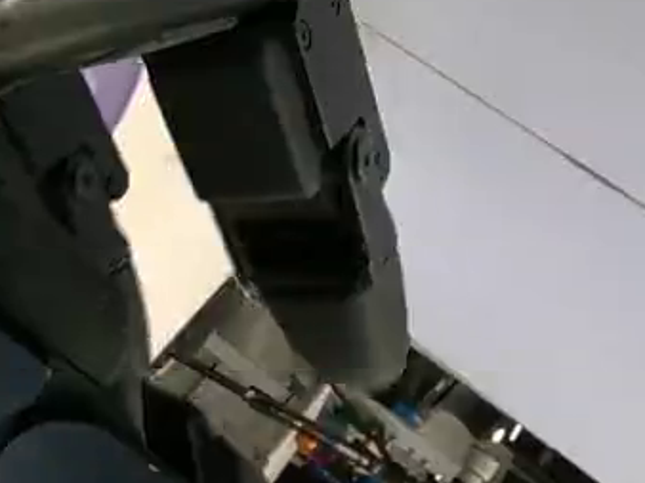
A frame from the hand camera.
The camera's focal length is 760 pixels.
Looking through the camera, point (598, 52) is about 0.479 m away.
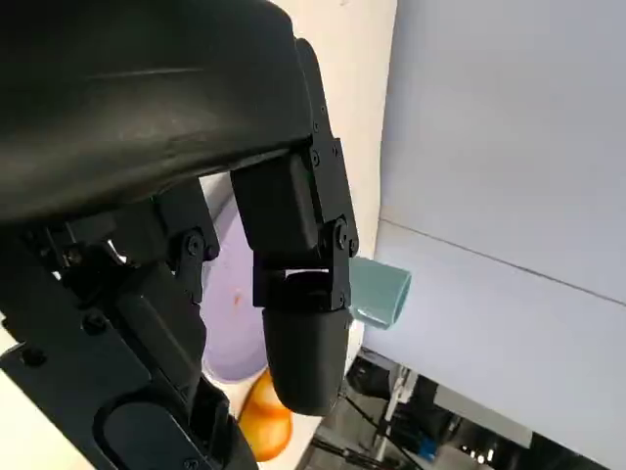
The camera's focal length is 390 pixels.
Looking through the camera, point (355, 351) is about 0.853 m away.
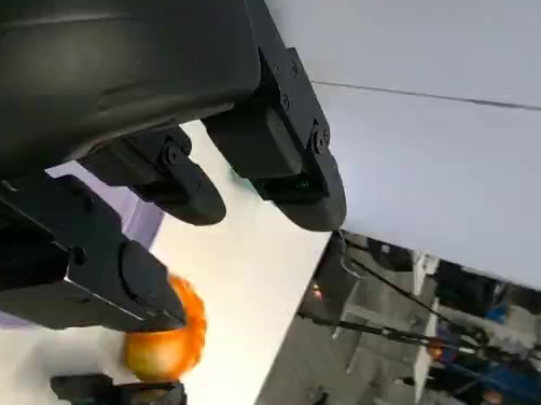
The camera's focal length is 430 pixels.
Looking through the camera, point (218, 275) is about 0.526 m away.
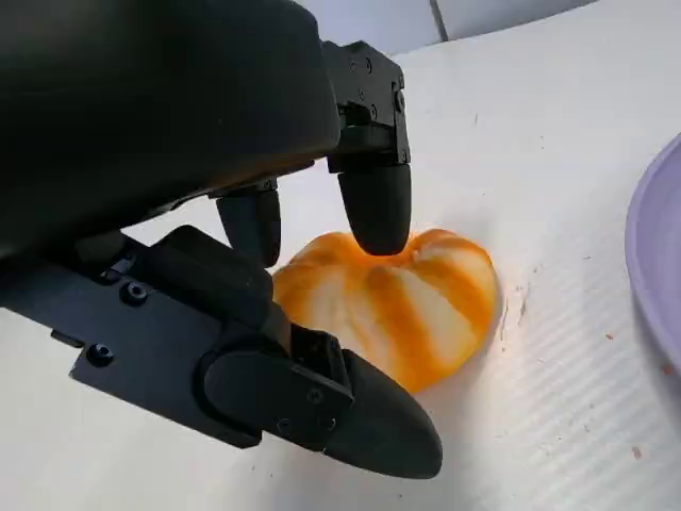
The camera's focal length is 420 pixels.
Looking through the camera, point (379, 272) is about 0.164 m away.
